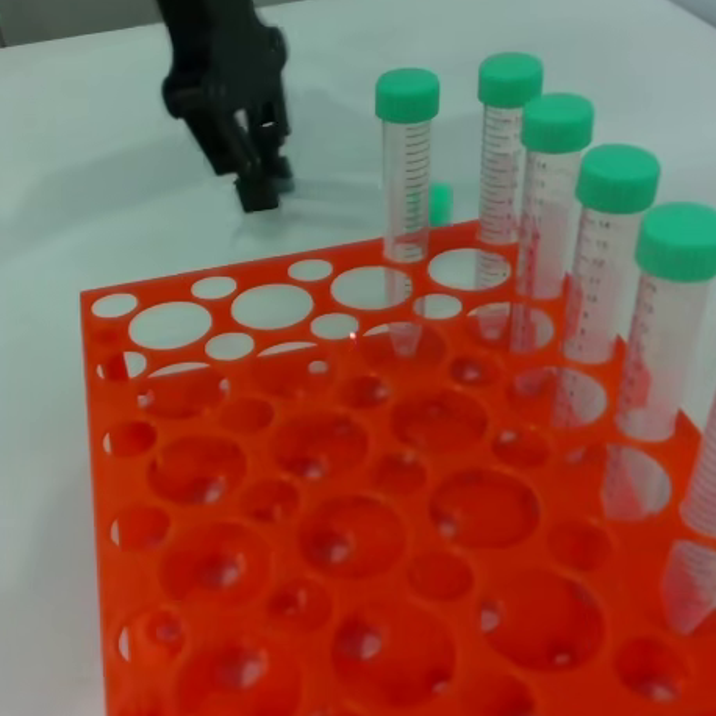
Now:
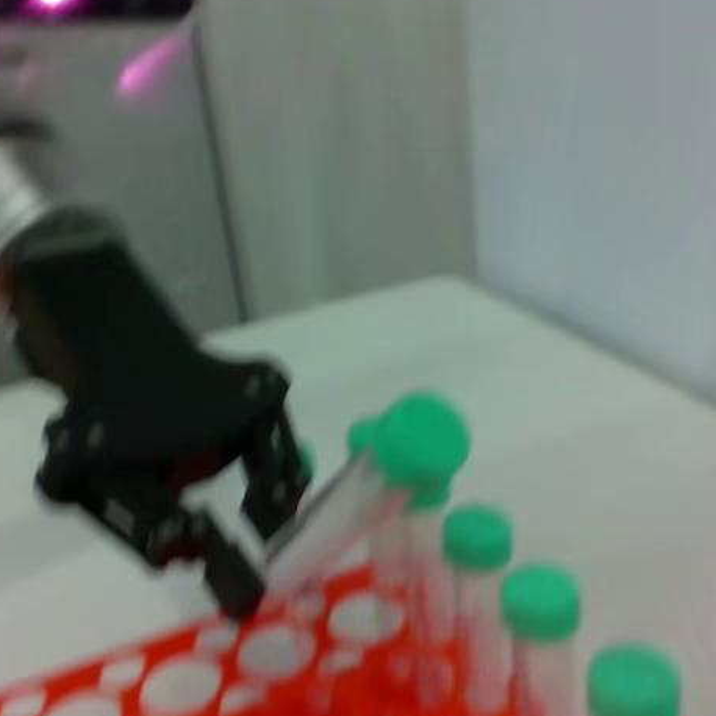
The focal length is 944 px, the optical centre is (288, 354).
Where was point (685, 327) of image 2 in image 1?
out of view
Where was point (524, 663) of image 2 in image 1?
[649, 304]
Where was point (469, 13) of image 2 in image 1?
out of view
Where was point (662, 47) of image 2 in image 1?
out of view
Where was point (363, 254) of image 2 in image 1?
out of view
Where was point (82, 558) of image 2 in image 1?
[172, 200]
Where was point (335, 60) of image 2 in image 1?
out of view
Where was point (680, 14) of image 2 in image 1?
out of view
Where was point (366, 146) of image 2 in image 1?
out of view
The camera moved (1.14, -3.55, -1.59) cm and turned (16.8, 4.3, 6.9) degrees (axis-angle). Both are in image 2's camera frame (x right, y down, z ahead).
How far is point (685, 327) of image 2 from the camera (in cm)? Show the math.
In image 1: out of view, so can't triangulate
Depth: about 59.4 cm
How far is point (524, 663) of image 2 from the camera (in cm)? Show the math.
In image 1: (649, 304)
Lens distortion: small
Without the rotation = (649, 304) rotated by (-16.8, -4.3, -6.9) degrees = (585, 543)
Parallax in y = 543 - 663 = -120 px
Pixels from centre = 543 - 354 = 189 px
Depth = (focal length * move down - pixels from centre * move ahead) / parallax = (944 * (-3.55) - 189 * (-1.59)) / (-120) = (-3351.2 - (-300.51)) / (-120) = -3050.69 / (-120) = 25.4 cm
